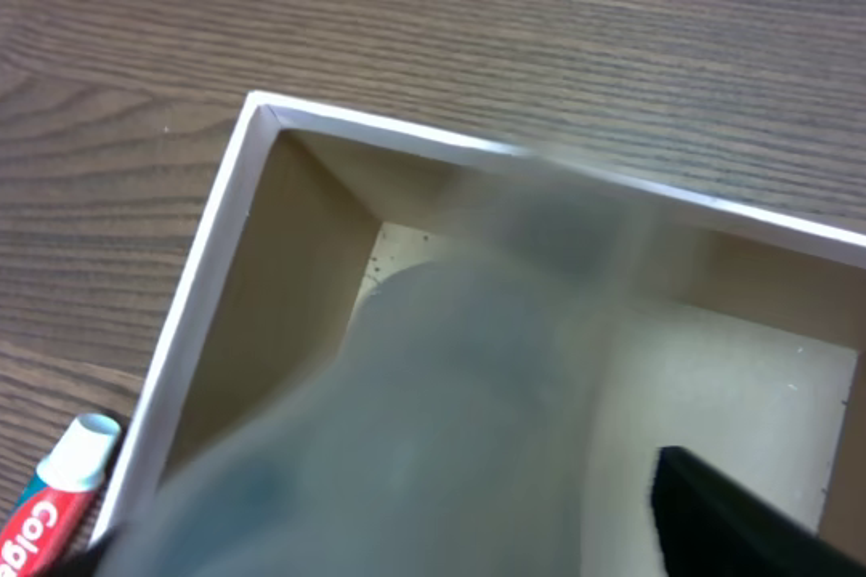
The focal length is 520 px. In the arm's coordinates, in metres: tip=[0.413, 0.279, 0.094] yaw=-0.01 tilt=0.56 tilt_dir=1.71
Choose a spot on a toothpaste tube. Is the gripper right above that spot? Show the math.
Toothpaste tube: at (66, 481)
Where the gripper would land: (482, 412)
Error right in the picture ≈ -0.153 m
Error up in the picture ≈ -0.026 m
Picture right, in the arm's axes = (cos(yaw), sin(yaw)) = (cos(-0.01), sin(-0.01)) = (1.000, -0.010)
Picture up, in the arm's axes = (-sin(yaw), cos(yaw)) = (0.010, 1.000)
Move = error right * picture right + error up * picture up = -0.153 * (1.000, -0.010) + (-0.026) * (0.010, 1.000) = (-0.153, -0.024) m
New position = tip + move = (0.413, 0.279) + (-0.153, -0.024) = (0.260, 0.255) m
Distance to move = sqrt((-0.153)^2 + (-0.024)^2) = 0.155 m
Lined up (within 0.02 m)? 0.155 >= 0.02, so no
